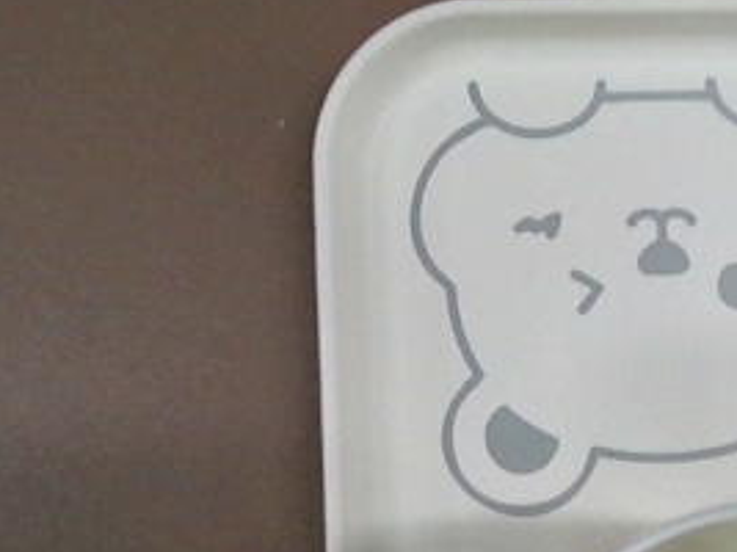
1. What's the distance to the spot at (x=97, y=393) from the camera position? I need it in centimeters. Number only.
23.4
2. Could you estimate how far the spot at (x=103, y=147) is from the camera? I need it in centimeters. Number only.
24.0
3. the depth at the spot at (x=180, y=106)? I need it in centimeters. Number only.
23.9
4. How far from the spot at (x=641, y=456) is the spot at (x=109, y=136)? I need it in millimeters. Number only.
130
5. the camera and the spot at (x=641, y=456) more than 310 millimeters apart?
no
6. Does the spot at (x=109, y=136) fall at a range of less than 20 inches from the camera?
yes
